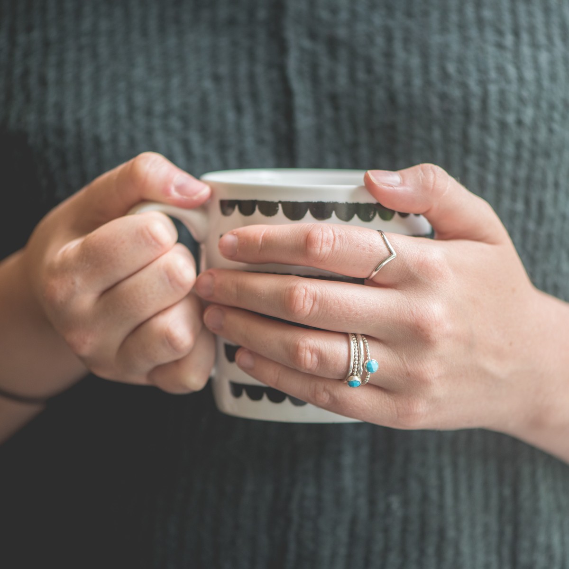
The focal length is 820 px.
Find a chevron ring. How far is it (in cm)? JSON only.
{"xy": [386, 258], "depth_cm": 30.9}
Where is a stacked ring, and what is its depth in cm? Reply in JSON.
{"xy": [359, 361], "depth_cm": 31.5}
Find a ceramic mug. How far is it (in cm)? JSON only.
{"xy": [277, 209], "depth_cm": 31.6}
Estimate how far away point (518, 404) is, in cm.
36.4
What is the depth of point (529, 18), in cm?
40.5
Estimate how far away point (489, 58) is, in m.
0.405
